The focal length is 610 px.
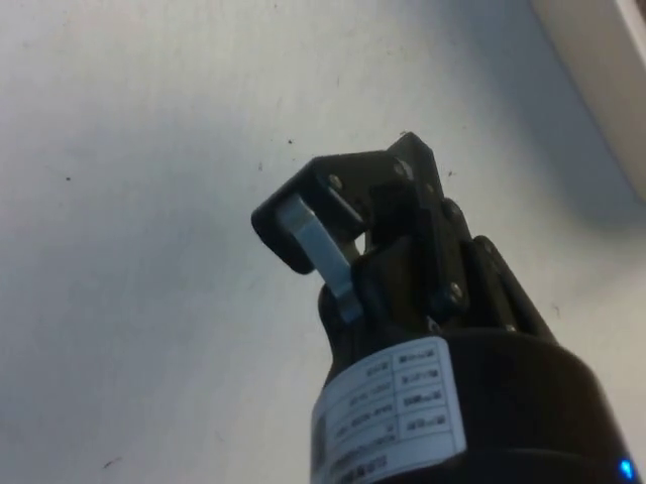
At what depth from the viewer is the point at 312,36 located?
372 mm

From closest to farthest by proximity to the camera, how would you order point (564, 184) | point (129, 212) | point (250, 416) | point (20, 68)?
point (20, 68), point (129, 212), point (564, 184), point (250, 416)

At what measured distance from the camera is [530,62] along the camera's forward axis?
39.8 centimetres

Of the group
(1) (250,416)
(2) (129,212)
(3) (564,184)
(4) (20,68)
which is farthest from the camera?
(1) (250,416)

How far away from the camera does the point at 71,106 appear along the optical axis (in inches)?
14.39

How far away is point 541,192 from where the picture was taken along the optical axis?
1.424ft

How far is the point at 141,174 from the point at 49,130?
0.188 feet

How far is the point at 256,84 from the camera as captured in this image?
1.237 ft

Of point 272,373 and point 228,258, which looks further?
point 272,373

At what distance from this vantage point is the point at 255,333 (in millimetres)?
439

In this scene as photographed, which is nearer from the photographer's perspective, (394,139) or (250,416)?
(394,139)

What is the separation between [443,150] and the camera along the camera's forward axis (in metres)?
0.411

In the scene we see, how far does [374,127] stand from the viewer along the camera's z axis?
0.398 meters

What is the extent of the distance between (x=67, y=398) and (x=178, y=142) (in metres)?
0.200

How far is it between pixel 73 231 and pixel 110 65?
10.7 cm

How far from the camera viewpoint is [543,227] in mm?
445

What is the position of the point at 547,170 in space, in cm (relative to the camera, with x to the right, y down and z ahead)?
(15.4, -5.7, 42.8)

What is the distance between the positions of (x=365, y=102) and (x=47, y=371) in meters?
0.281

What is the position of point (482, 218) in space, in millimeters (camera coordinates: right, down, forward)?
(112, -25, 434)

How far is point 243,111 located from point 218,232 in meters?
0.081

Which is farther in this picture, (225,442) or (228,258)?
(225,442)

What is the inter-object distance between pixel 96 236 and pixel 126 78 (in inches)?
4.02

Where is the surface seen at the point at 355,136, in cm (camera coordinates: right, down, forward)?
(2.0, -7.6, 39.8)
